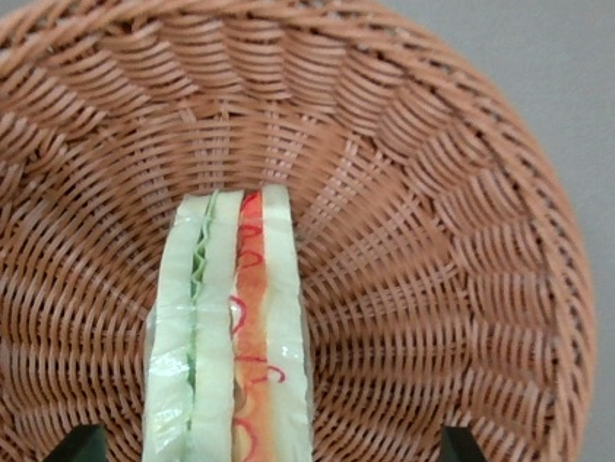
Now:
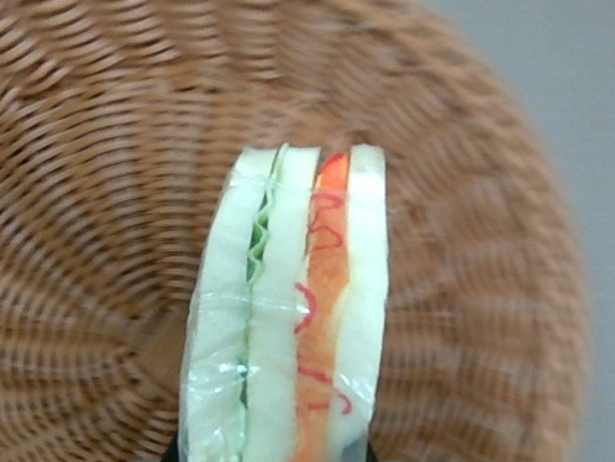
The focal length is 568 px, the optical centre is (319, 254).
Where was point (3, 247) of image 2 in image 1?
[67, 274]
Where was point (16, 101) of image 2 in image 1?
[64, 146]
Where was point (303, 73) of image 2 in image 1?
[310, 93]
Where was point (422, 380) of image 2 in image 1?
[454, 355]
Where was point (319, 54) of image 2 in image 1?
[323, 75]
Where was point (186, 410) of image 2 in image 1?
moved
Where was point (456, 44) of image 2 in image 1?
[444, 55]
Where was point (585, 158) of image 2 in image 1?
[581, 136]
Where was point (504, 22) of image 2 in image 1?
[492, 19]
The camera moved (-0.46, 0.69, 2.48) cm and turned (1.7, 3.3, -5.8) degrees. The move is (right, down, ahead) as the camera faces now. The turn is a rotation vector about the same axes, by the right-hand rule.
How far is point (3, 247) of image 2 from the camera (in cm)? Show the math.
Same point in image 1: (67, 274)
Lens distortion: small
Corrected for the turn = (67, 274) rotated by (-1.7, -3.3, 5.8) degrees = (25, 264)
Shift in x = 25 - 3 = 22 px
Pixels from centre = 25 - 319 = -294 px
Depth = (focal length · move right - pixels from centre · move ahead) / shift = (568 · (-0.46) - (-294) · 2.48) / 22 = (-261.28 - (-729.12)) / 22 = 467.84 / 22 = 21.3 cm
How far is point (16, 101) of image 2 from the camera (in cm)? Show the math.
Same point in image 1: (64, 146)
Lens distortion: small
Corrected for the turn = (64, 146) rotated by (-1.7, -3.3, 5.8) degrees = (37, 133)
Shift in y = 133 - 101 = 32 px
Pixels from centre = 133 - 254 = -121 px
Depth = (focal length · move down - pixels from centre · move ahead) / shift = (568 · 0.69 - (-121) · 2.48) / 32 = (391.92 - (-300.08)) / 32 = 692 / 32 = 21.6 cm
